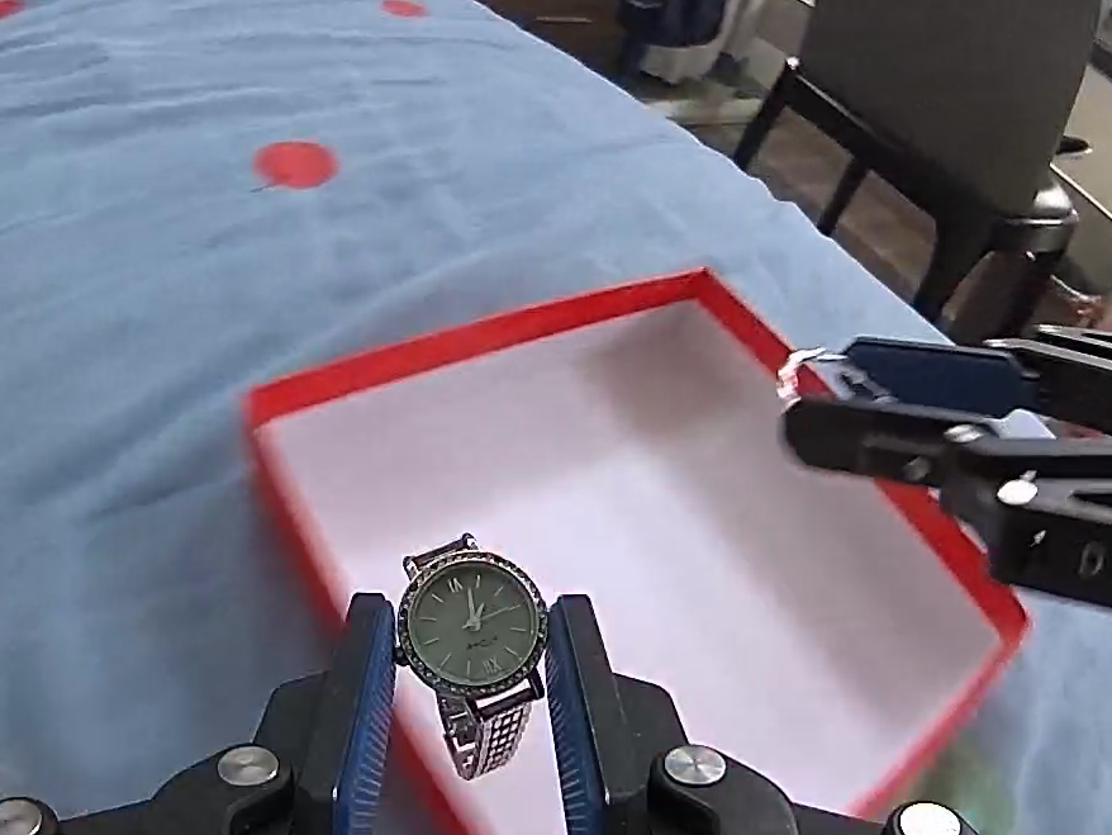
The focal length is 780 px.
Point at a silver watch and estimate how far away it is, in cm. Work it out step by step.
Location: (473, 641)
Edge pixels: (429, 550), (523, 731)
Size in the image = √((523 - 429)² + (731 - 550)²) = 204 px
True size ≈ 3.2 cm
Depth = focal length · true size / size in the image = 780 · 3.2 / 204 = 12.2 cm
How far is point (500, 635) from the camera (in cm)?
11.5
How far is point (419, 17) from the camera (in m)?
0.602
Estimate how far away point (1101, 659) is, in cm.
25.2
